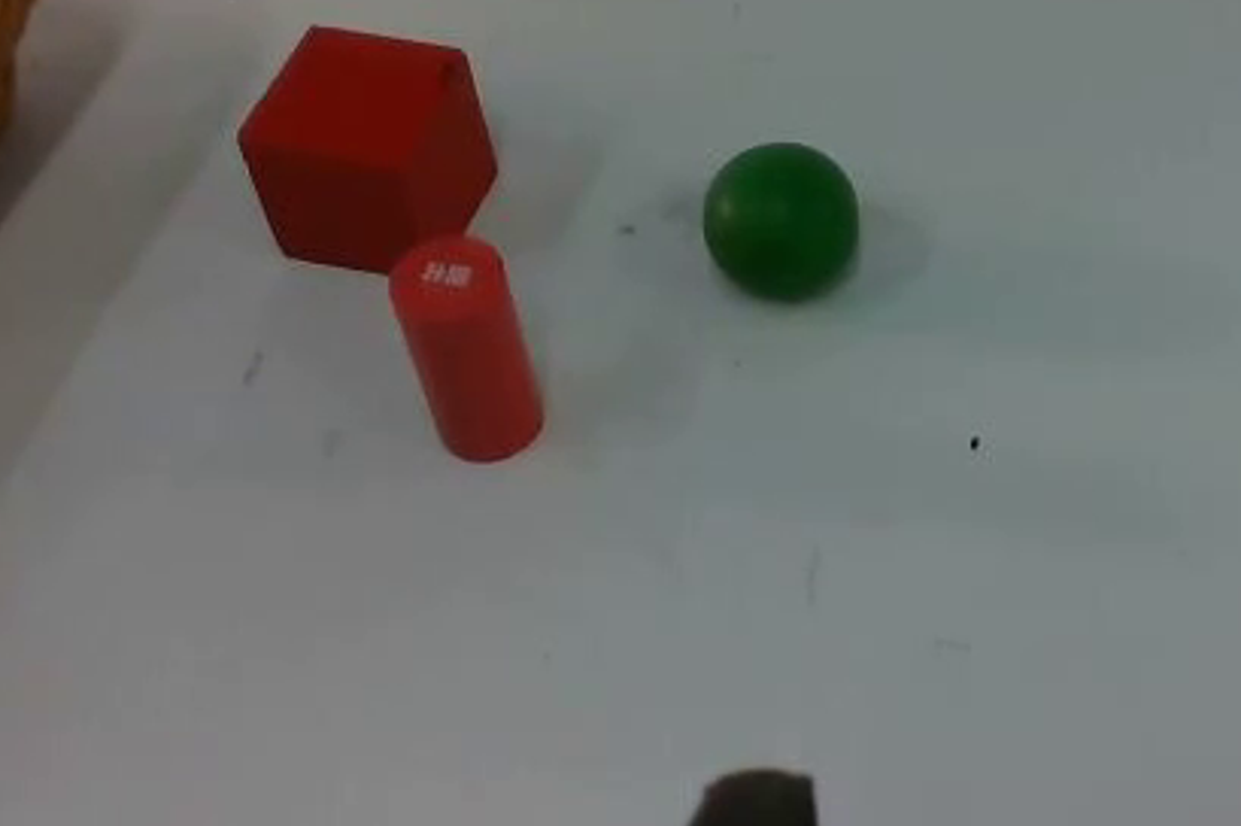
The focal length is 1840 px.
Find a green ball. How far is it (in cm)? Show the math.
Position in the image: (778, 217)
Edge pixels: (702, 223), (860, 223)
Apparent span = 860 − 702 = 158 px
Actual span ≈ 4.4 cm
Distance = focal length × actual span / apparent span = 1840 × 4.4 / 158 = 51.2 cm
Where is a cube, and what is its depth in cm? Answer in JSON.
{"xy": [368, 147], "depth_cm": 50.6}
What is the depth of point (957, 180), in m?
0.563
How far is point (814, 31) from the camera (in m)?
0.611
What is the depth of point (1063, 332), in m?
0.521
